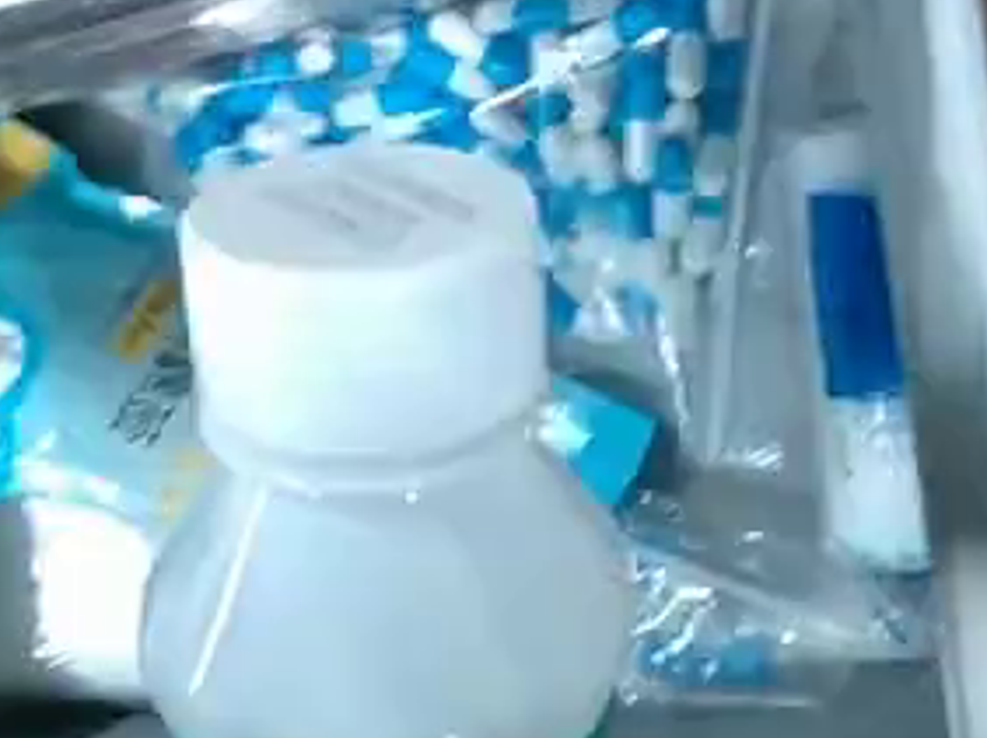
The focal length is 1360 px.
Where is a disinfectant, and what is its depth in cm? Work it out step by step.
Position in the image: (393, 589)
Edges: (149, 640), (613, 681)
Size in the image = √((613 - 149)² + (681 - 640)²) = 466 px
Physical size ≈ 4.0 cm
Depth = focal length · physical size / size in the image = 1360 · 4.0 / 466 = 11.7 cm
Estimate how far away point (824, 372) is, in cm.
24.0
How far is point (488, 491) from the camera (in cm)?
11.0
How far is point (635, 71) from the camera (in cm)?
25.1
